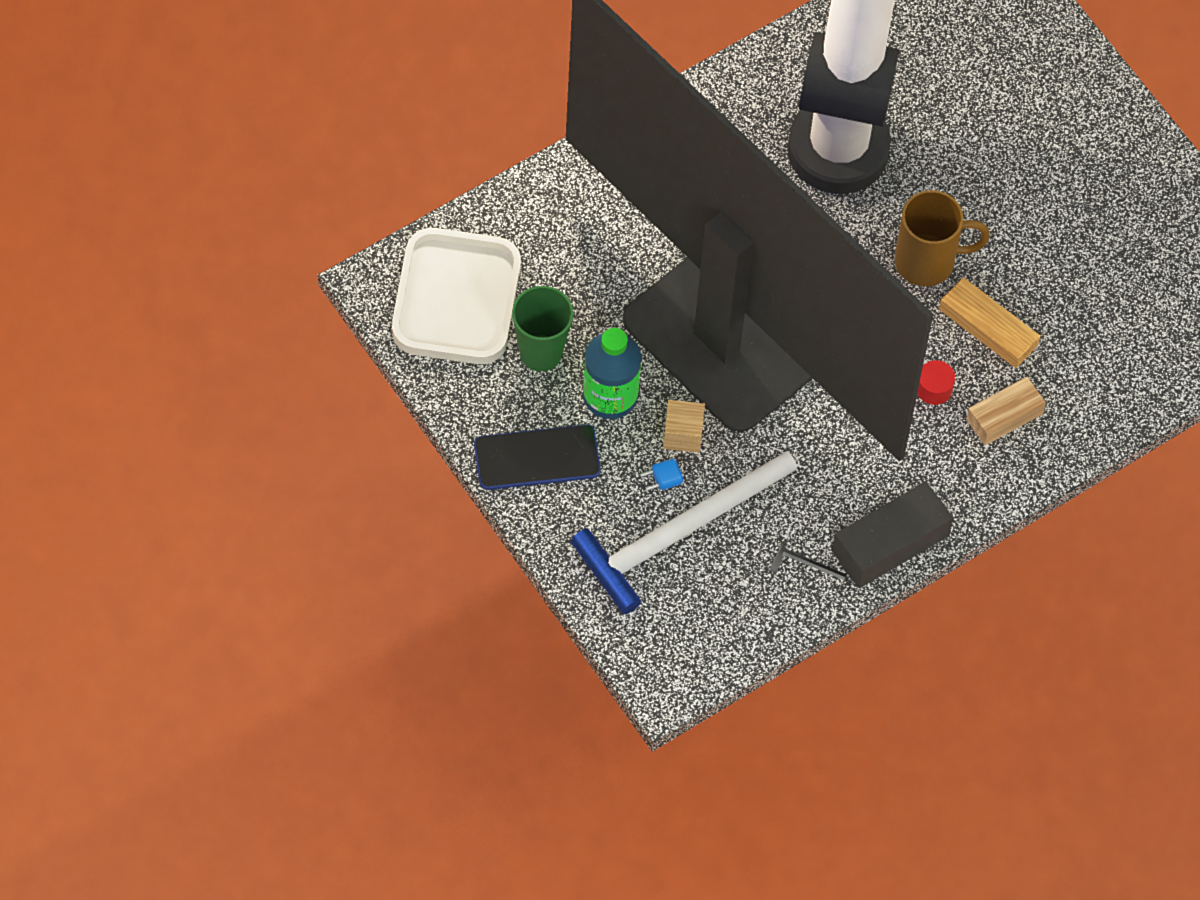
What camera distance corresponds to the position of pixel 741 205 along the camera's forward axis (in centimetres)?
529.9

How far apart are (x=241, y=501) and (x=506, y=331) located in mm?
902

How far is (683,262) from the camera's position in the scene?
563.0 cm

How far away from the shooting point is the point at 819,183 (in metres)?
5.673

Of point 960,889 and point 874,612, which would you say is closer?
point 874,612

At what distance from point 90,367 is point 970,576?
1.252m

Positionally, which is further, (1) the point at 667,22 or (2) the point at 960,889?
(1) the point at 667,22

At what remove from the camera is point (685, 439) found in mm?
5500

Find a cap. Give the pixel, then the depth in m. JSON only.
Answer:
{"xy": [936, 382], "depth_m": 5.543}

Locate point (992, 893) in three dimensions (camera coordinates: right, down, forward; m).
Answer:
(0.519, 0.587, 6.140)

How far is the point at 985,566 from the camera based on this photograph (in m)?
6.352

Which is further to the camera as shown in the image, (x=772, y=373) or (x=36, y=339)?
(x=36, y=339)

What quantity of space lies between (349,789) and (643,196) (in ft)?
3.532

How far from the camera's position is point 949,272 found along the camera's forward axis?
5634 millimetres

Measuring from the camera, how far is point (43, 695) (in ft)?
20.419

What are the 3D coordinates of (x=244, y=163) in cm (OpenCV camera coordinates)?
(-50.5, -40.7, 659.7)

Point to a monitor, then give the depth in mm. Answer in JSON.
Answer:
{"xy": [743, 248], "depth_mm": 5332}

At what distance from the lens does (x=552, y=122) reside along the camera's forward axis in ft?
21.795

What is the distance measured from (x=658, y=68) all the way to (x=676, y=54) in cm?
147.0
